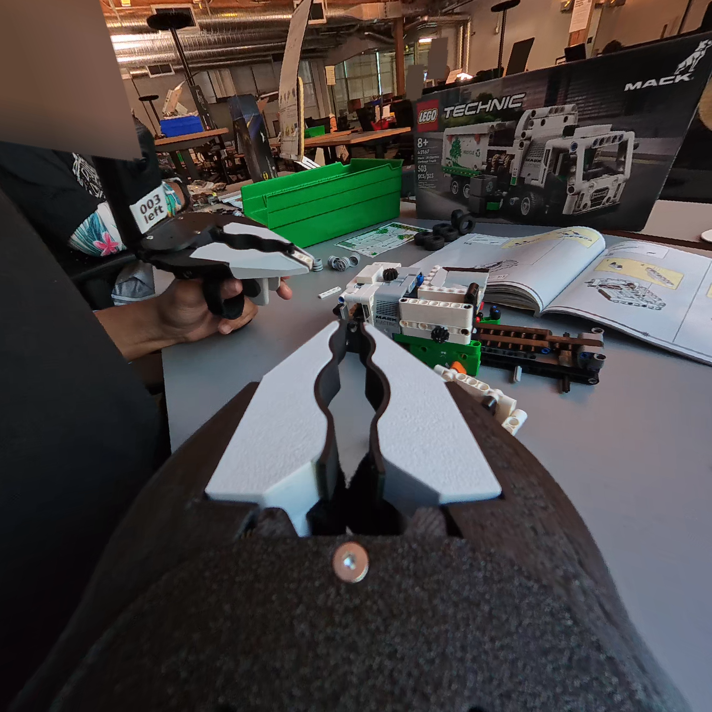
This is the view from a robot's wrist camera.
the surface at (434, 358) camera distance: 10 in
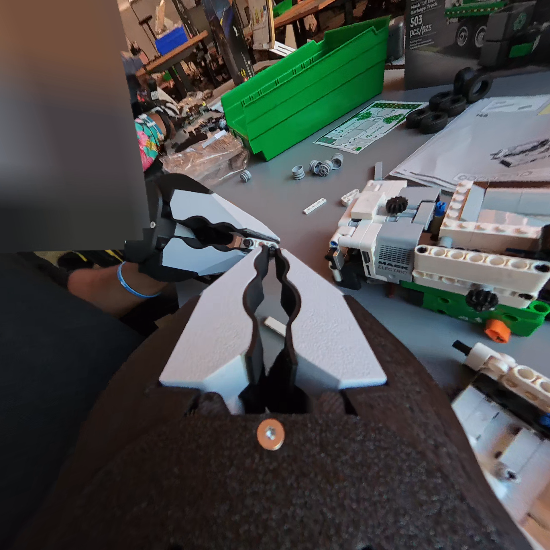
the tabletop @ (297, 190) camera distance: 14 in
